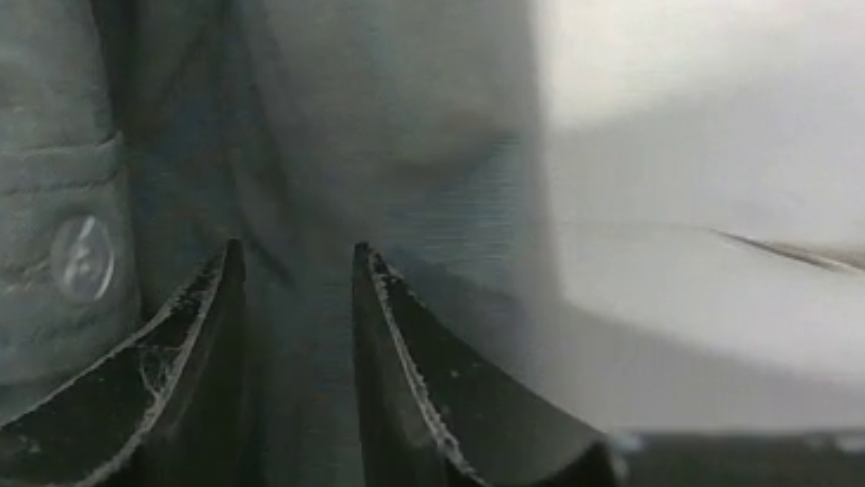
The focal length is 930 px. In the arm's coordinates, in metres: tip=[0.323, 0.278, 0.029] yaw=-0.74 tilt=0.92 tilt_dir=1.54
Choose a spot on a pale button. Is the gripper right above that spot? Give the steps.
Pale button: pixel (83, 256)
Spot straight below the gripper: (327, 267)
Gap right in the picture ≈ -0.012 m
Gap up in the picture ≈ 0.010 m
Picture right, in the arm's axes = (cos(yaw), sin(yaw)) = (cos(-0.74), sin(-0.74)) = (0.738, -0.674)
Picture up, in the arm's axes = (-sin(yaw), cos(yaw)) = (0.674, 0.738)
Move = gap right × picture right + gap up × picture up = -0.012 × (0.738, -0.674) + 0.010 × (0.674, 0.738) = (-0.002, 0.015) m
Goal = tip + move = (0.323, 0.278) + (-0.002, 0.015) = (0.321, 0.293) m
Distance to move = √((-0.002)² + 0.015²) = 0.015 m
Lined up (within 0.02 m)? 0.015 < 0.02, so yes
